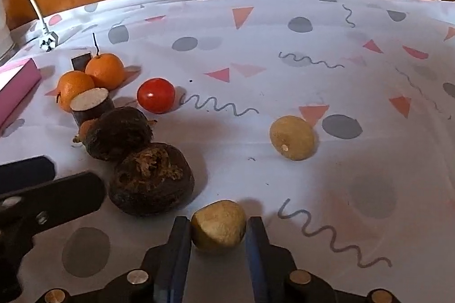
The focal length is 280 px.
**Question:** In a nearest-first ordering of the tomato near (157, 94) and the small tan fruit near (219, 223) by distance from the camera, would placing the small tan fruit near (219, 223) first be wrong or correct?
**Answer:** Correct.

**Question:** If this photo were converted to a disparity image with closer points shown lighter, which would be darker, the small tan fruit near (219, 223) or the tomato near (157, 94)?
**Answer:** The tomato.

